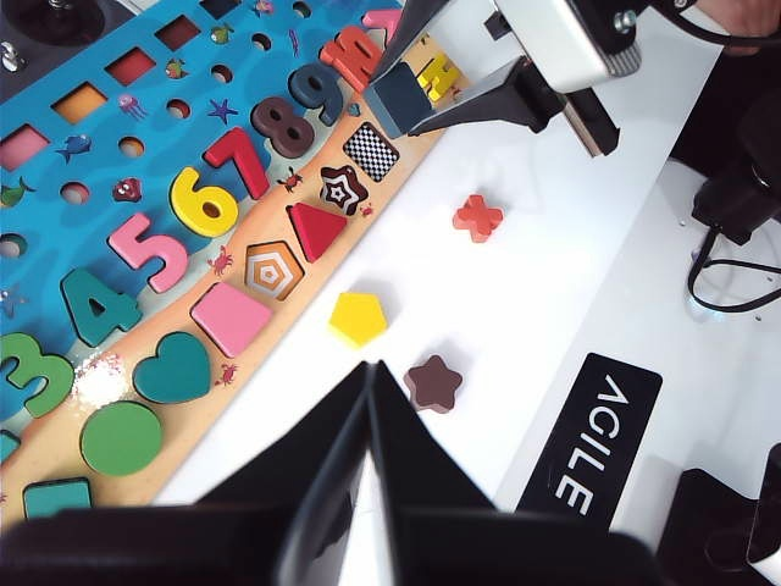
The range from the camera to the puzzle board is 349 millimetres.
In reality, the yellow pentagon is 40 millimetres wide.
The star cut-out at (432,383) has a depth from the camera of 390 millimetres.
